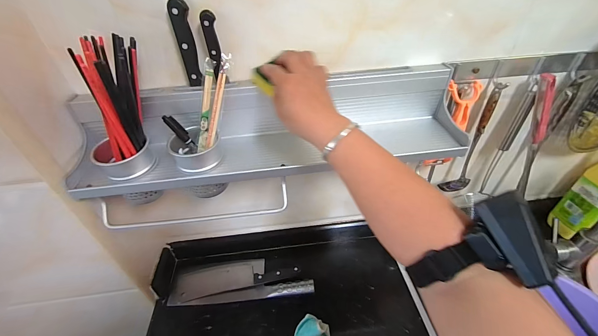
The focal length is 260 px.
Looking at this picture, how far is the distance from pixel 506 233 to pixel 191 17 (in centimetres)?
42.7

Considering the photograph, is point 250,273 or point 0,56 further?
point 250,273

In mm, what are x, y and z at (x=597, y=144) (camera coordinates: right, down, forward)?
(662, -53, 587)

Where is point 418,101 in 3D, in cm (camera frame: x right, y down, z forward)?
(20.8, -11.6, 46.0)

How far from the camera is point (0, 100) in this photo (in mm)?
294

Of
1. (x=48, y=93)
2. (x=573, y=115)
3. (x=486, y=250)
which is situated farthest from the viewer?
(x=573, y=115)

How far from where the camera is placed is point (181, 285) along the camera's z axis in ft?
1.983

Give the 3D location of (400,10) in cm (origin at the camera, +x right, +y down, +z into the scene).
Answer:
(14.5, -22.6, 37.9)

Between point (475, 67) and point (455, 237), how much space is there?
36.2 cm

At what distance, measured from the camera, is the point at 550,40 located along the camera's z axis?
1.444ft

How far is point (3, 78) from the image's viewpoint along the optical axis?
0.297 meters

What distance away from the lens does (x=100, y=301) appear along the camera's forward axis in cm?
75.4

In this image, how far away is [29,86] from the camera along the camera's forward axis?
1.079ft

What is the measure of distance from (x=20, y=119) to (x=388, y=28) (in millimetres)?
493

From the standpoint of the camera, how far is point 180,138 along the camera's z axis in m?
0.399

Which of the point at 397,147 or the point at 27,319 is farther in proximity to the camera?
the point at 27,319

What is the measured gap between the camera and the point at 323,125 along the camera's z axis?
11.96 inches

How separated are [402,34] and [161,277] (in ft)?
2.227

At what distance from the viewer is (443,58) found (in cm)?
43.6

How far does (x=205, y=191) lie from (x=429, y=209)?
1.047 ft

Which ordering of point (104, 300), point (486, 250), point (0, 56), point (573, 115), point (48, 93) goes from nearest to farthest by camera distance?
1. point (486, 250)
2. point (0, 56)
3. point (48, 93)
4. point (573, 115)
5. point (104, 300)

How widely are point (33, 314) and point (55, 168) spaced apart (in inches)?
19.03
